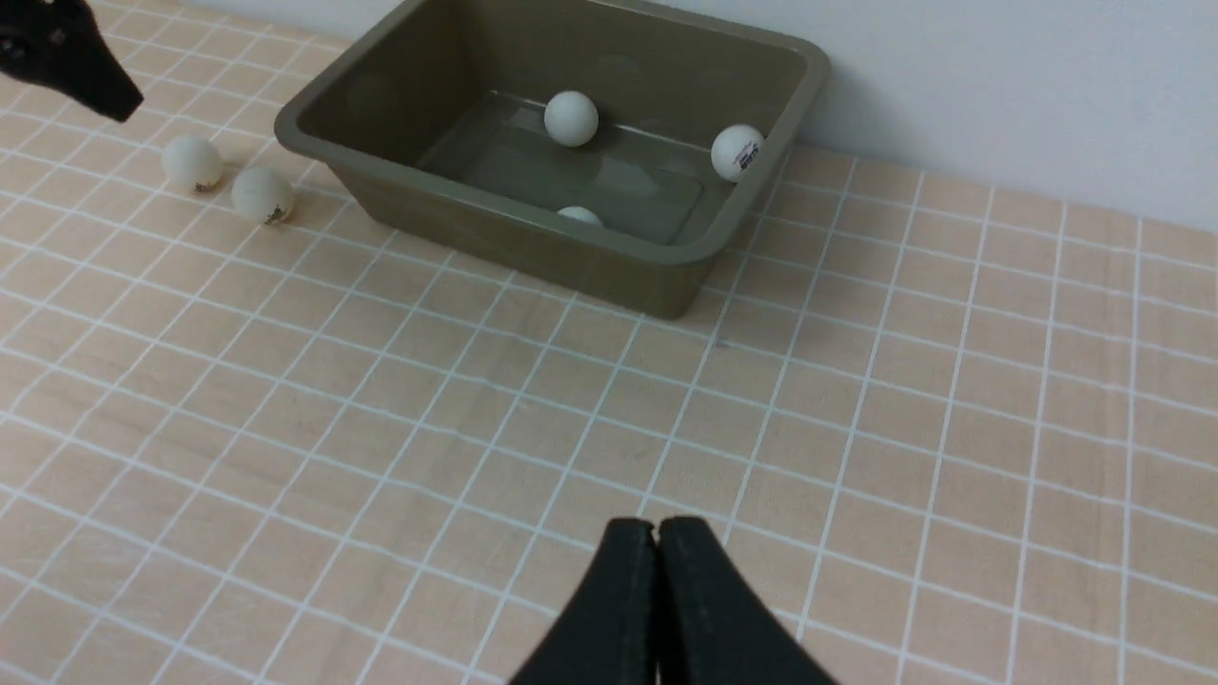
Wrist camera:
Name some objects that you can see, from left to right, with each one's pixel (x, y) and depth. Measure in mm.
- white ball: [189, 162]; 633 mm
- white ball: [262, 195]; 601 mm
- dark green plastic bin: [431, 121]; 660 mm
- white ball: [570, 118]; 631 mm
- white ball: [735, 147]; 602 mm

